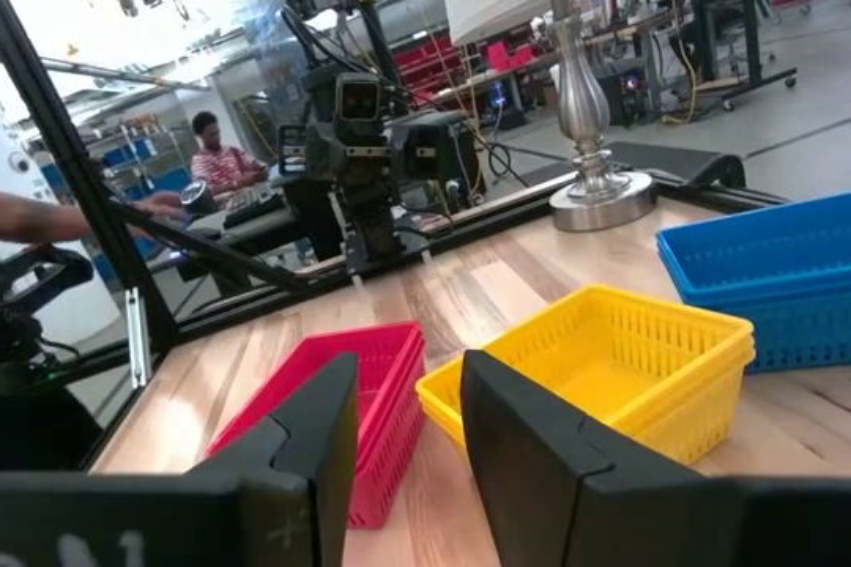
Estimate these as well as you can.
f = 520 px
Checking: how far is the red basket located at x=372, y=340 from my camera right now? The depth is 16.7in.
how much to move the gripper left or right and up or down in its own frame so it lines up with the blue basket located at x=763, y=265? The gripper should go 11.0in to the right and 2.3in down.
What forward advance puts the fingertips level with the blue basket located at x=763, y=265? I'd say 9.9in.
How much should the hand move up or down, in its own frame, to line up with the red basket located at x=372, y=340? The gripper's vertical error to the red basket located at x=372, y=340, expressed in its own frame, is 5.4in down.
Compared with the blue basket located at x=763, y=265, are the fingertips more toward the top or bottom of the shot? The fingertips are nearer the bottom of the shot than the blue basket located at x=763, y=265.
